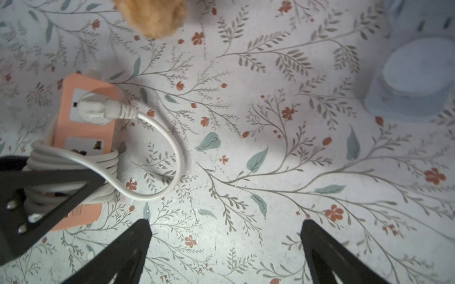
In the image, the sideways direction toward the peach power strip for the gripper is left.
To reach the horizontal middle of the picture, the white plug must slide right.
